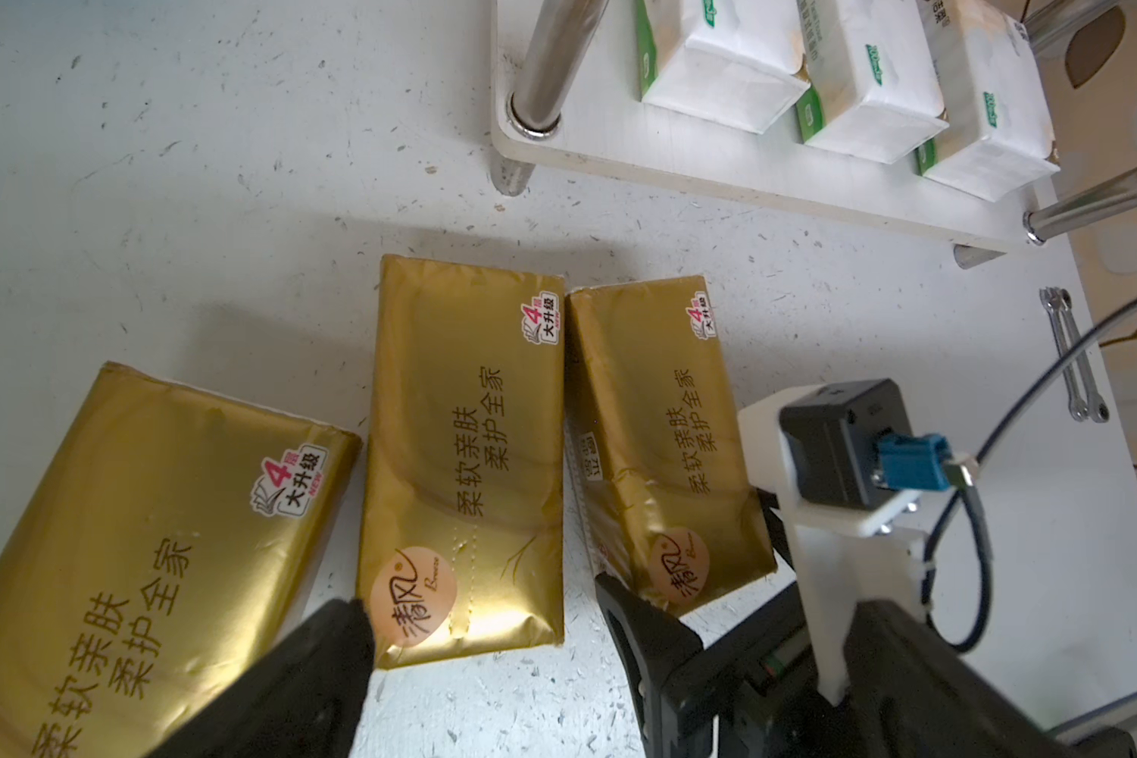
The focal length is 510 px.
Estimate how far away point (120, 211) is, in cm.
24.2
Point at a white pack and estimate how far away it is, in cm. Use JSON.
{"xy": [716, 25], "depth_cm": 26.1}
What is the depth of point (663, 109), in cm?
30.9
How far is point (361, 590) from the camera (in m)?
0.19
